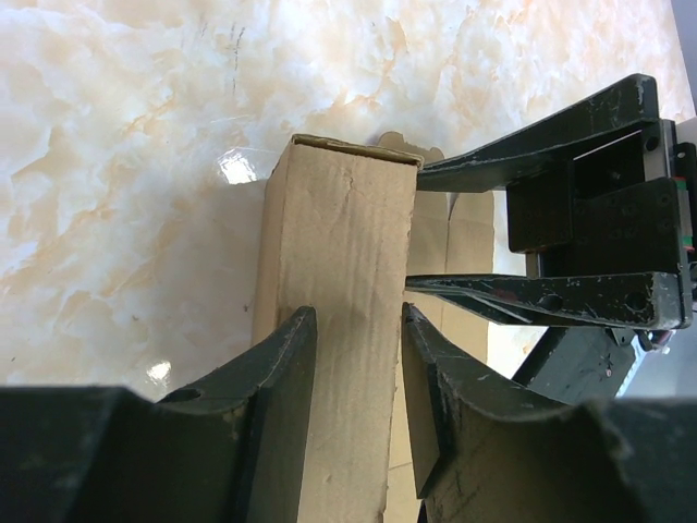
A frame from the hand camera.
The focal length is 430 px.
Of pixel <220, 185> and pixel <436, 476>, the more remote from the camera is pixel <220, 185>.
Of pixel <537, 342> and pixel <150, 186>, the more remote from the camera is pixel <537, 342>.
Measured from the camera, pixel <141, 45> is 198 mm away.
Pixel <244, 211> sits 228 mm from the camera.
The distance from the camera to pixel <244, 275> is 229 mm.
